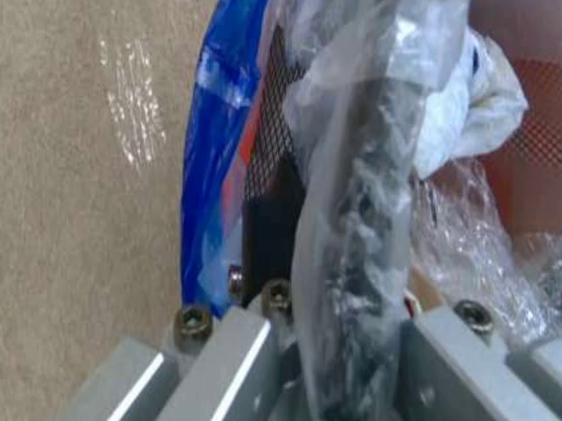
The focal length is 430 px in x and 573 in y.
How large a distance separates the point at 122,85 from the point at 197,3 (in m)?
0.09

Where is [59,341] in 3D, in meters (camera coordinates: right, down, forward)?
(-0.178, 0.079, 0.342)

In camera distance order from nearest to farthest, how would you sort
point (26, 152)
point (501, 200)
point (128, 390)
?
1. point (128, 390)
2. point (501, 200)
3. point (26, 152)

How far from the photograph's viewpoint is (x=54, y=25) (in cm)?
34.6

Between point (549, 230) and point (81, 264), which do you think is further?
point (81, 264)

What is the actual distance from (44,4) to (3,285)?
175mm

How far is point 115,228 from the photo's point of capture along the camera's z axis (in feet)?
1.18

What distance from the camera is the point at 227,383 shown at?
0.251ft

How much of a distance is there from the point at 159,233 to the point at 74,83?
4.66 inches

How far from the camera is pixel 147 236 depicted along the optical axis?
371 mm

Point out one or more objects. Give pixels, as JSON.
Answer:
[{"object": "clear liner", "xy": [367, 134]}]

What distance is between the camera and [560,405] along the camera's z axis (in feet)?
0.25

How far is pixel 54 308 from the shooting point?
34.1 cm

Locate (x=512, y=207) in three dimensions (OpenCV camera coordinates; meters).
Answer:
(0.123, -0.001, 0.235)

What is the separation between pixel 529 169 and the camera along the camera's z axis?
22.9 centimetres

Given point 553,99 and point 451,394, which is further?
point 553,99

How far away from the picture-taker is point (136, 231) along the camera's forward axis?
1.206 feet
